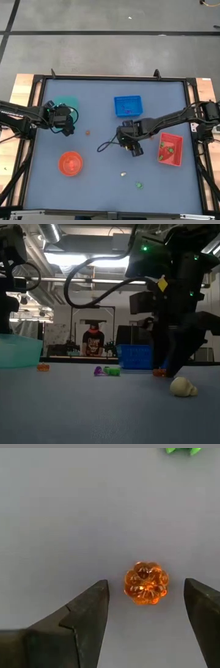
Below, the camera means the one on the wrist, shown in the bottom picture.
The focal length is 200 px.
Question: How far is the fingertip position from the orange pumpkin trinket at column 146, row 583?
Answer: about 1.1 centimeters

